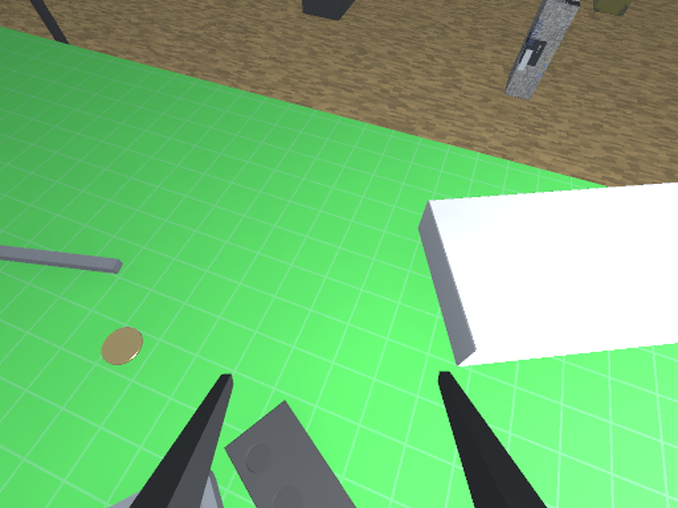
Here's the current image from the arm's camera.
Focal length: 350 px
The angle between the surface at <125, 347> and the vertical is 90°.
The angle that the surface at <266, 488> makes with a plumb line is 89°.
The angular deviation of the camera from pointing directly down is 32°.
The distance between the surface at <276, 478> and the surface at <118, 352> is 5.0 inches.
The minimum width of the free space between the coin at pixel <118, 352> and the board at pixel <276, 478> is 3.4 inches.
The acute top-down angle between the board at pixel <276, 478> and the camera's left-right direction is 52°.
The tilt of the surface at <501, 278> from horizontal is 0°.
